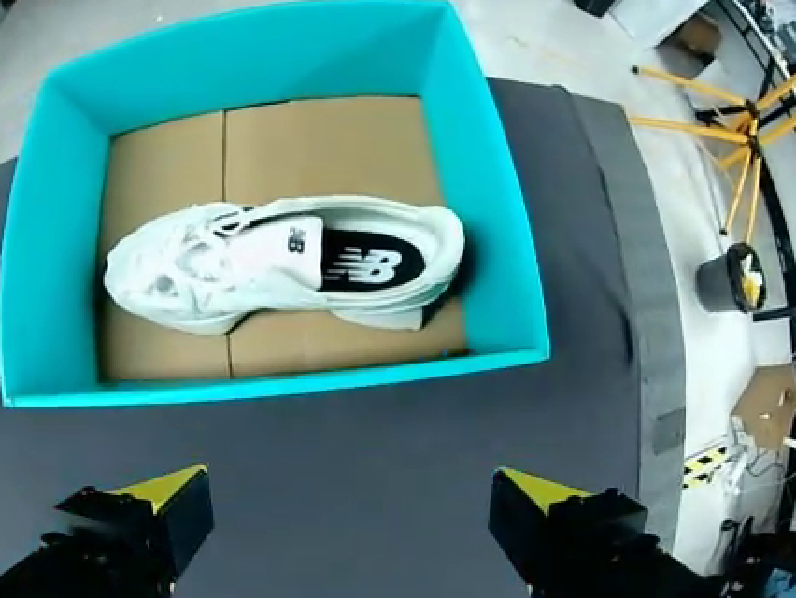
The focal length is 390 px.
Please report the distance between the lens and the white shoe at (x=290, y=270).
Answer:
roughly 245mm
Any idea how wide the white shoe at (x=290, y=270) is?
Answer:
roughly 75mm
